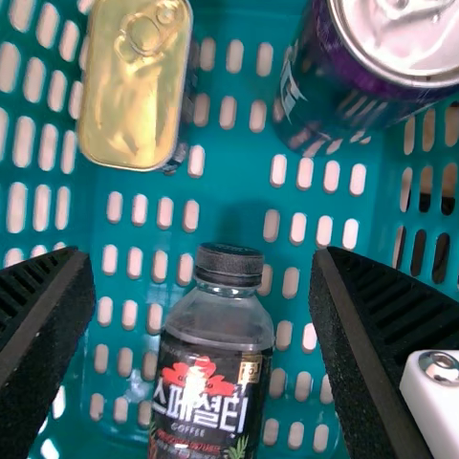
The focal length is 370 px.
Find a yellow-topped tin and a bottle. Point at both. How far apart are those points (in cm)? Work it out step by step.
Yellow-topped tin: at (136, 80), depth ≈ 20.4 cm
Bottle: at (214, 382), depth ≈ 19.2 cm
Offset across the image ≈ 16.6 cm
Depth offset = 20.4 - 19.2 = 1.2 cm
Total distance = sqrt(offset across the image^2 + depth offset^2) = sqrt(16.6^2 + 1.2^2) = 16.6 cm
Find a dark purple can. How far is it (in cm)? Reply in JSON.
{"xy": [351, 87], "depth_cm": 11.2}
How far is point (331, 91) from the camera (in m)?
0.123
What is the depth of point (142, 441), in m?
0.269
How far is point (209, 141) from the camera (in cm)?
25.2
